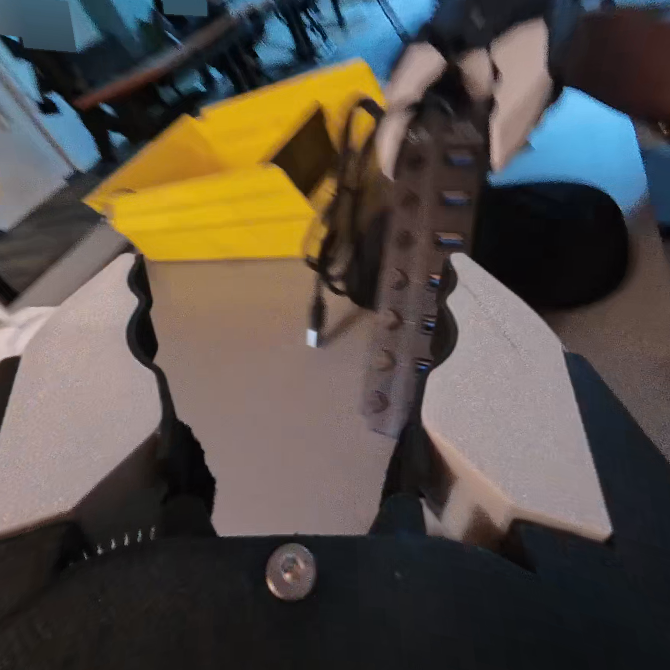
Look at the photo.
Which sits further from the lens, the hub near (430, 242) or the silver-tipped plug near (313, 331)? The silver-tipped plug is further away.
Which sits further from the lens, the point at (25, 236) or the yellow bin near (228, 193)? The point at (25, 236) is further away.
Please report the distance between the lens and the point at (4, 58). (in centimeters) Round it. Depth: 367 centimeters.
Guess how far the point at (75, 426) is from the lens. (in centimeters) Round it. The point at (75, 426) sits about 7 centimeters away.
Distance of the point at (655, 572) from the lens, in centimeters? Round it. About 6 centimeters from the camera.
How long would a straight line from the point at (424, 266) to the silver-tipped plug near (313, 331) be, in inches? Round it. 4 inches or so.
